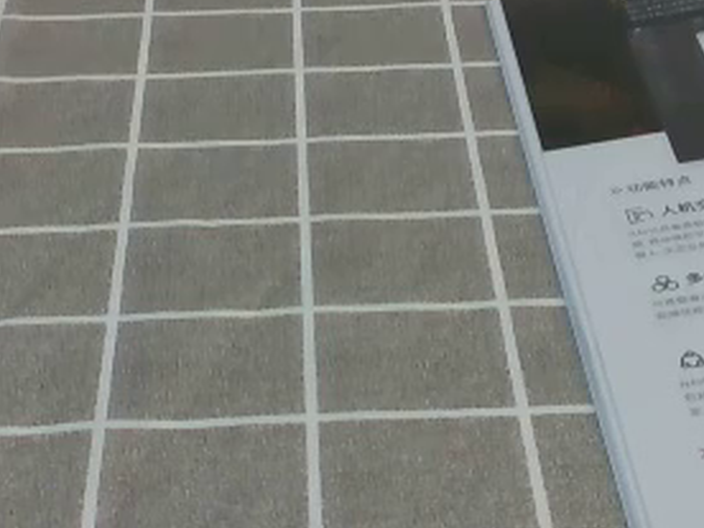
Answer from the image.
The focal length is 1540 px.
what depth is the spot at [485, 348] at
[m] The spot at [485, 348] sits about 0.368 meters away.
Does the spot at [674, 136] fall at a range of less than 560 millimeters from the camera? Yes.
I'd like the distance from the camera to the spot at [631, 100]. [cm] Around 44.9 centimeters.
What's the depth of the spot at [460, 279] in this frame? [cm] That's 39.0 centimeters.
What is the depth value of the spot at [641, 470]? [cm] About 33.1 centimeters.
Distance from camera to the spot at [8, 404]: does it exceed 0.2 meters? Yes.
